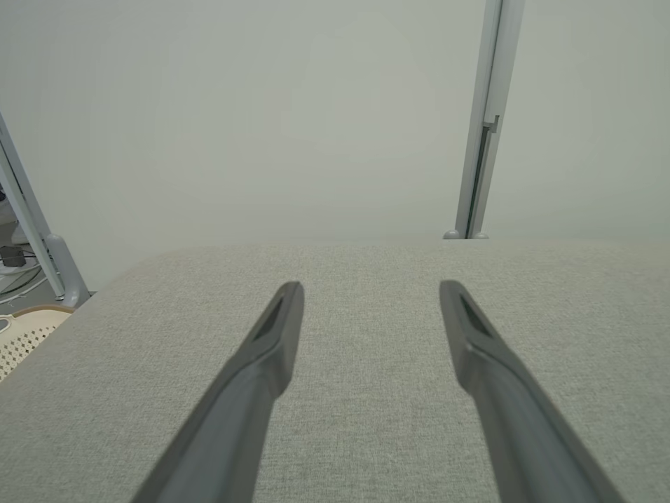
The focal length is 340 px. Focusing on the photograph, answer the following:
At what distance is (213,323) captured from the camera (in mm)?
344

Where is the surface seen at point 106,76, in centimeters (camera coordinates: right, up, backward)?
(-44.4, 34.0, -72.5)

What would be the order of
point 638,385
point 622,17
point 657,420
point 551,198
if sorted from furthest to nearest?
point 551,198, point 622,17, point 638,385, point 657,420

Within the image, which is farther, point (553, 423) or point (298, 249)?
point (298, 249)

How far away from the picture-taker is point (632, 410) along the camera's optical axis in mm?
213

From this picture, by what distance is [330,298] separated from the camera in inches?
14.38

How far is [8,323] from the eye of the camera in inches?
30.64

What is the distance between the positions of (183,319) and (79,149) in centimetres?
65.7

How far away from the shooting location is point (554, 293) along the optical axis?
0.340 m

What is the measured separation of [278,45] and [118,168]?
1.453ft

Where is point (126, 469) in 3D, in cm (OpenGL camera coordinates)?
(-13.1, -13.7, -22.2)

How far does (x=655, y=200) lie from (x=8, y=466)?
44.22 inches

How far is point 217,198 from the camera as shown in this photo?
2.723ft

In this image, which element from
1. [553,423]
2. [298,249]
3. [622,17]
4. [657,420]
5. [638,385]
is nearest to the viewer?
[553,423]

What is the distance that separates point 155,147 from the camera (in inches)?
30.91

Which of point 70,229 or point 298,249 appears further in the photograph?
point 70,229

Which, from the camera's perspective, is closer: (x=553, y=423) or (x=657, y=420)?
(x=553, y=423)

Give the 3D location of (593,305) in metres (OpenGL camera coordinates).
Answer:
(0.263, -0.055, -0.315)

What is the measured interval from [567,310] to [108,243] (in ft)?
3.230

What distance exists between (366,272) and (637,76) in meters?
0.709

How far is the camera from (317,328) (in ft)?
1.053

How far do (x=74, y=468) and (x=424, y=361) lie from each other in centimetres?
24.9

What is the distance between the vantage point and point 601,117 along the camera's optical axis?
2.148 feet
